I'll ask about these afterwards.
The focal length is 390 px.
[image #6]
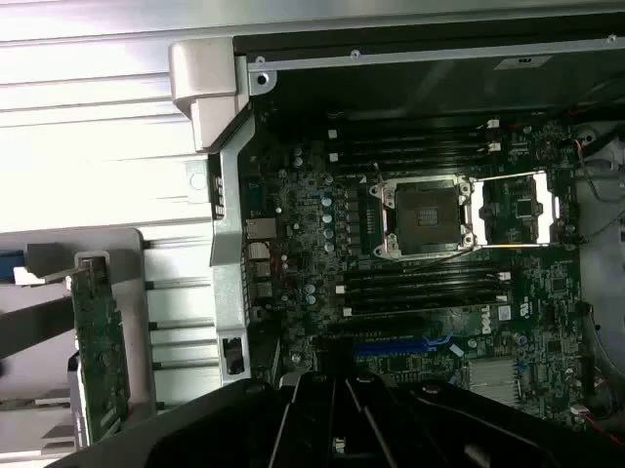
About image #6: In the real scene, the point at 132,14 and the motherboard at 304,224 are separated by 25.5 centimeters, point to point.
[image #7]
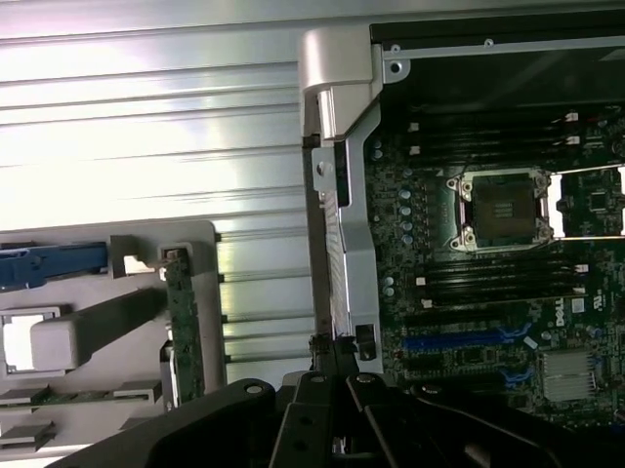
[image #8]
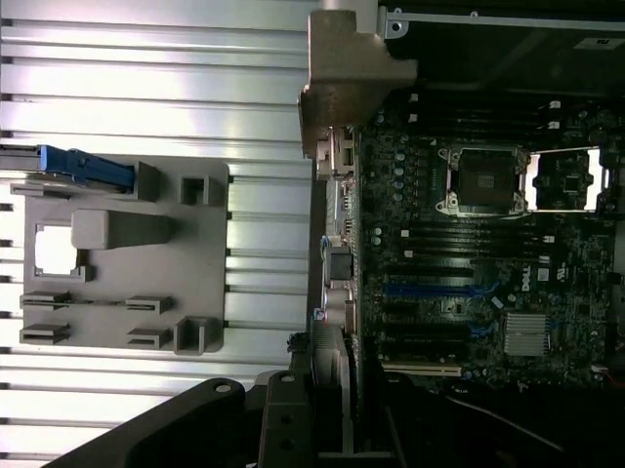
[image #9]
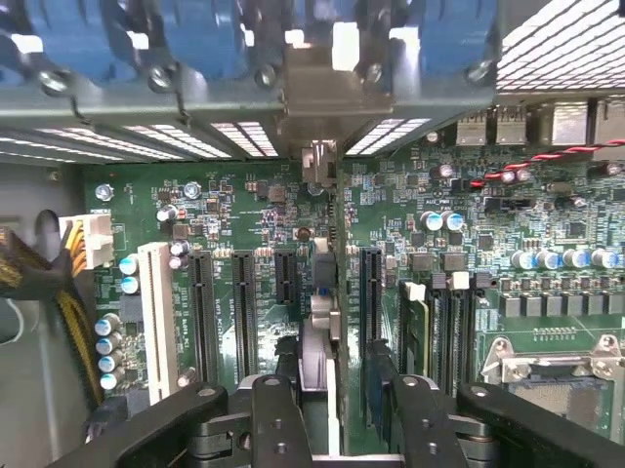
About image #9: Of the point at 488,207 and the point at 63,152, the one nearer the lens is the point at 63,152.
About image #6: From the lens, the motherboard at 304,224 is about 35.2 centimeters away.
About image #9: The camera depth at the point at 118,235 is 18.4 centimeters.
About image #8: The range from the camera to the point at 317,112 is 11.4 centimeters.
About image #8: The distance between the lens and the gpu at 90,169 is 30.0 centimeters.
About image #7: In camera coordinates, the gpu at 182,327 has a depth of 30.5 centimeters.
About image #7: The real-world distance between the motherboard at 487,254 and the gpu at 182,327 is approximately 27.6 centimeters.
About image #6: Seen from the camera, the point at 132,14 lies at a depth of 35.7 centimeters.
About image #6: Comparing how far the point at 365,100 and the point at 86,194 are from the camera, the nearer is the point at 365,100.
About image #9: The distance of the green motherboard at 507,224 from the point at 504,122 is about 5.0 centimeters.
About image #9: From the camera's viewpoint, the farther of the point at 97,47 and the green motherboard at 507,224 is the green motherboard at 507,224.
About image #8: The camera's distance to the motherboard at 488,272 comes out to 40.1 centimeters.
